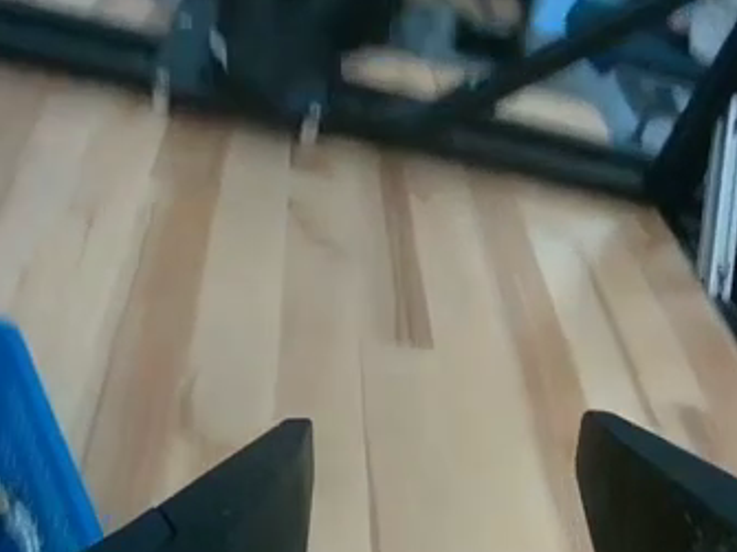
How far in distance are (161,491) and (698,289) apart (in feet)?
1.38

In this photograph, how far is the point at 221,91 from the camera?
526 mm

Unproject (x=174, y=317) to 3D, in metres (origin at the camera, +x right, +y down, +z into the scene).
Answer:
(-0.099, 0.022, 0.367)

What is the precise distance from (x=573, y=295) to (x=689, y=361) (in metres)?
0.09

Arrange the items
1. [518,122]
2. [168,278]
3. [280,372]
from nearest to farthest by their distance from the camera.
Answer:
[280,372] → [168,278] → [518,122]

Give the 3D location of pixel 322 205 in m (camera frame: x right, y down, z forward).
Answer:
(-0.030, -0.046, 0.480)

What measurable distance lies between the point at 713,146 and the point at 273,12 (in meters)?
0.41

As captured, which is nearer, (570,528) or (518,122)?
(570,528)

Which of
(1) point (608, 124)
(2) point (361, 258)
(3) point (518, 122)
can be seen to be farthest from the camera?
(1) point (608, 124)

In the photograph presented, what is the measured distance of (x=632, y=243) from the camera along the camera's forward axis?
1.826 ft

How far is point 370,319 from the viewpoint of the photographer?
15.93 inches

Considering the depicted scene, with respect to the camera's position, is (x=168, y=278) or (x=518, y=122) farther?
(x=518, y=122)

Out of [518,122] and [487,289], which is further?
[518,122]

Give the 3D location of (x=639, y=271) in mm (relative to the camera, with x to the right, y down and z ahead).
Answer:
(202, -3, 526)

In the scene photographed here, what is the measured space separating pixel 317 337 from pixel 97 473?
13.4cm

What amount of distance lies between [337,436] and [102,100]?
0.31 meters

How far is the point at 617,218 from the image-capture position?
1.910 ft

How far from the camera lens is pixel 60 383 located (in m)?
0.32

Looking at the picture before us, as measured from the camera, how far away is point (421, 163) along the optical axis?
0.56 metres

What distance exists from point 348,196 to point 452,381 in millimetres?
169

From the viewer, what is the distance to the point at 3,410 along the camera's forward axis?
26.3cm

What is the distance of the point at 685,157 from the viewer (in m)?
0.58

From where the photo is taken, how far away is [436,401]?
369 millimetres
